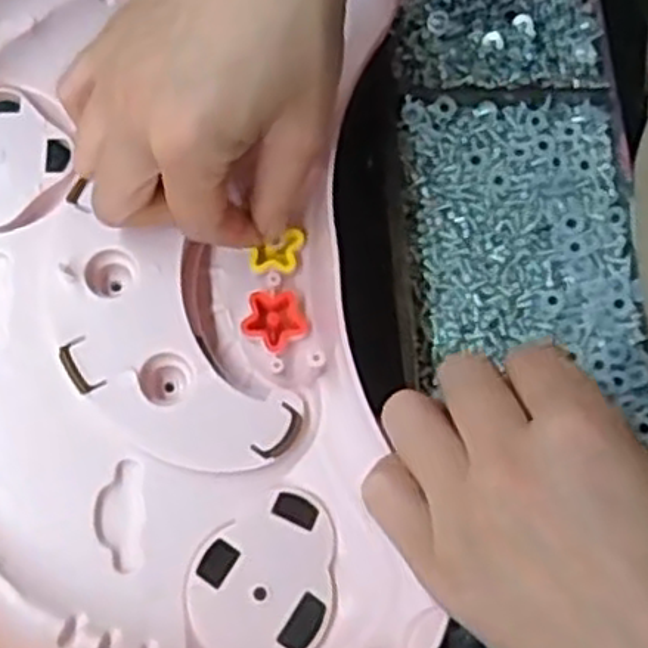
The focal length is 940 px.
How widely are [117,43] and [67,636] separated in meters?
0.217

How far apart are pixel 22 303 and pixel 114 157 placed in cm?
7.5

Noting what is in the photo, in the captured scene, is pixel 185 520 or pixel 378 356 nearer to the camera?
pixel 185 520

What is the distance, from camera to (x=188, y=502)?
36.1cm

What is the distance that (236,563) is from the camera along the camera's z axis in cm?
35.5

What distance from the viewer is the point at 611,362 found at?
389 mm

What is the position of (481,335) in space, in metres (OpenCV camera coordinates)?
(0.064, 0.005, 0.391)

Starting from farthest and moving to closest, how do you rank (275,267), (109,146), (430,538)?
1. (275,267)
2. (109,146)
3. (430,538)

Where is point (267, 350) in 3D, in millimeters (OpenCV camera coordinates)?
(-23, 11, 391)

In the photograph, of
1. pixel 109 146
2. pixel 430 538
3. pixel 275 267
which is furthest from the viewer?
pixel 275 267

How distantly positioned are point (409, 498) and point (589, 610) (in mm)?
62

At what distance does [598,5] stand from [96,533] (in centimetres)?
32.2

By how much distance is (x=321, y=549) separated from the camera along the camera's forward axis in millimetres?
361

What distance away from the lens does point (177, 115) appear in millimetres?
324

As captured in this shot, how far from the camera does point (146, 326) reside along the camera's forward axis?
0.377 meters

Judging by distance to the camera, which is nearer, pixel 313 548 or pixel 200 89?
pixel 200 89

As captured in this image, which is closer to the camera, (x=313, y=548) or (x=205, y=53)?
(x=205, y=53)

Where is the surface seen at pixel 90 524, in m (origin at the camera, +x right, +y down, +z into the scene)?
(-0.089, 0.076, 0.358)

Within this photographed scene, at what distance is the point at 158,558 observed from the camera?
0.355 m

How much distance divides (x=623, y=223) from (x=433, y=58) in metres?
0.112

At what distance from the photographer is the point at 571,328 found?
0.396 metres

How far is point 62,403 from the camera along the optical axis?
365 millimetres

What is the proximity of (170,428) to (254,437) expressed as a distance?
0.033 meters
